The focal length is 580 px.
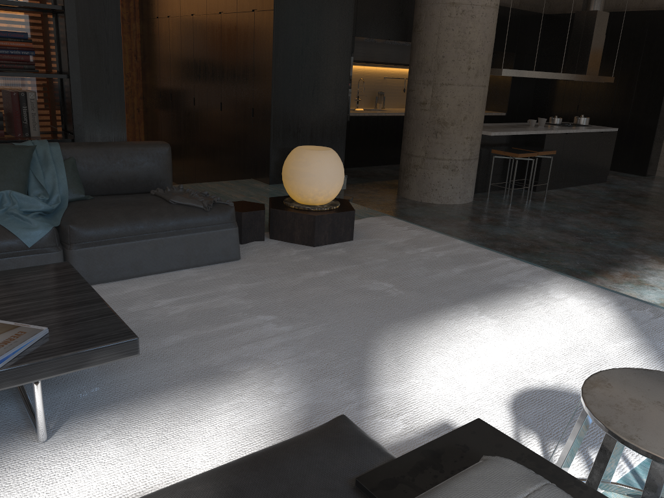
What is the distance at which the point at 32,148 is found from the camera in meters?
3.27

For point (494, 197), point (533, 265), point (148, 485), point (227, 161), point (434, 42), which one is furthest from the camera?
point (494, 197)

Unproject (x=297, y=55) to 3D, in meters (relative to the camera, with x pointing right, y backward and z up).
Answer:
(-0.35, -5.87, 1.98)

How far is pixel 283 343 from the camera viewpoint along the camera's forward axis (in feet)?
8.66

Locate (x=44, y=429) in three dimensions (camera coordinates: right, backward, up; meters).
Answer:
(-0.93, -1.85, -0.58)

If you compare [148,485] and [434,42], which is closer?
[148,485]

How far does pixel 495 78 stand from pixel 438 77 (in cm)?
581

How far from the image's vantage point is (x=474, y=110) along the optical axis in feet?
24.6

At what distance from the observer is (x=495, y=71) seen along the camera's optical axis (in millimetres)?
8102

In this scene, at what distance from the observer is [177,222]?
338 centimetres

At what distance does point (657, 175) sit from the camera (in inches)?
447

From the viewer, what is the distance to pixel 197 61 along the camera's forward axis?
701 centimetres

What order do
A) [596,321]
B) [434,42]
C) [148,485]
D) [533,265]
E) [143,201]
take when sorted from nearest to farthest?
[148,485] → [596,321] → [143,201] → [533,265] → [434,42]

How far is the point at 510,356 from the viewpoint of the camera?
264 cm

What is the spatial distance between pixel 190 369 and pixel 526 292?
6.79 feet

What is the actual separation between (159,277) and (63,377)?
1.14m

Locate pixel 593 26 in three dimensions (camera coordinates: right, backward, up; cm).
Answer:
(420, -924, 357)

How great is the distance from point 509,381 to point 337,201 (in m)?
2.26

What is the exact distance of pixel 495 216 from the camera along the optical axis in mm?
7274

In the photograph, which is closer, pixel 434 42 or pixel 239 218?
pixel 239 218

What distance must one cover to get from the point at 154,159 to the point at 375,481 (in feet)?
9.86

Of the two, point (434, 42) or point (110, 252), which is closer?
point (110, 252)

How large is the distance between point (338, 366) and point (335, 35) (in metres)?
4.56
